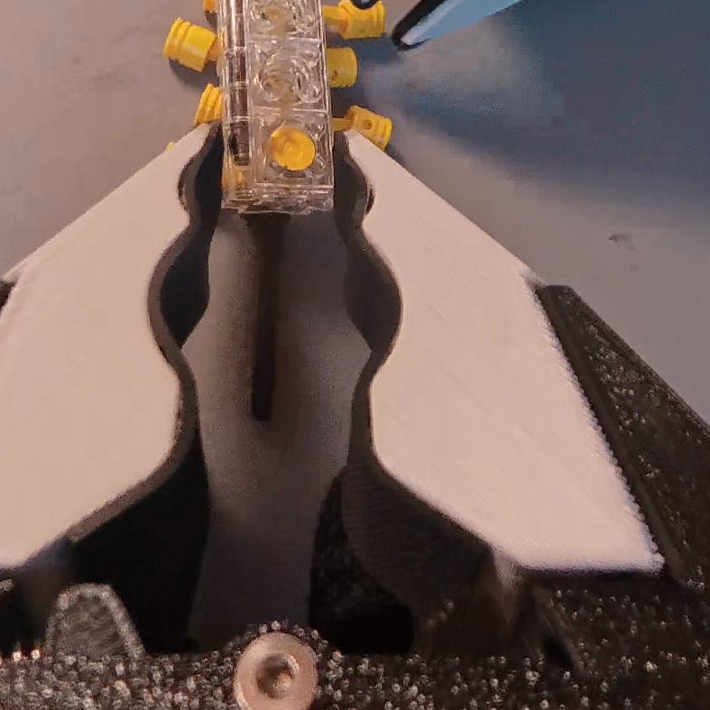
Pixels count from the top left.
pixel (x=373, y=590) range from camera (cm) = 15.8
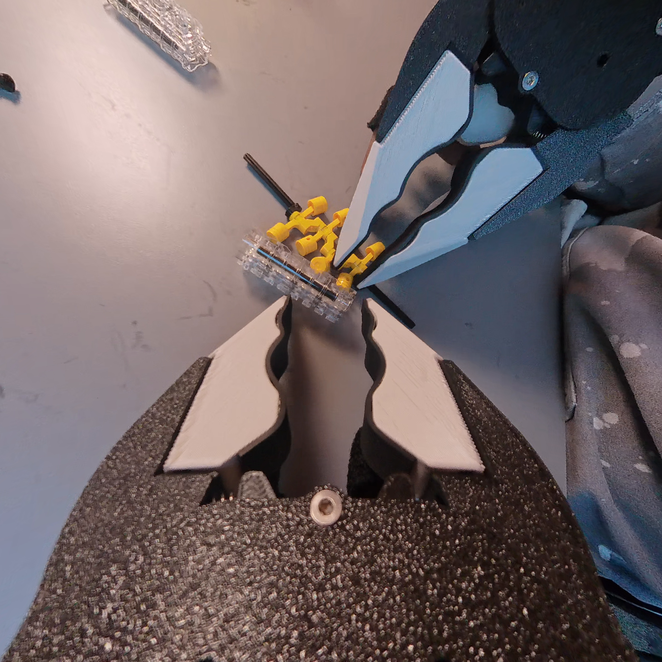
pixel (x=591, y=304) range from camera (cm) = 19.6
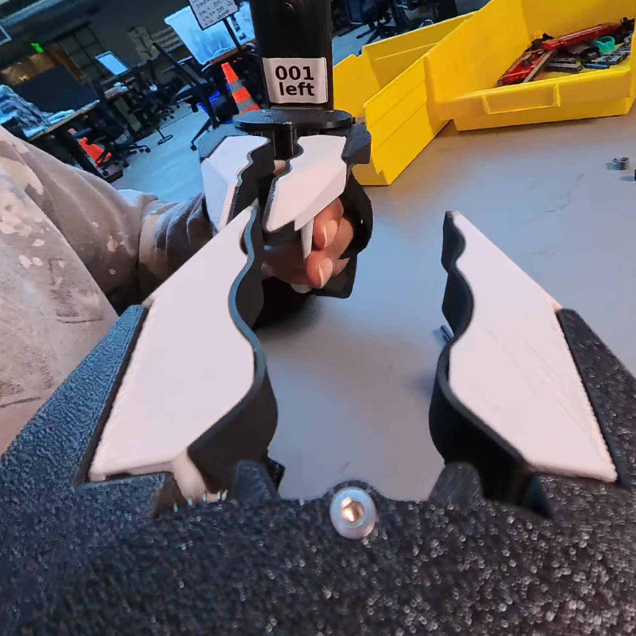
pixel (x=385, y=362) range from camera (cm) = 28.2
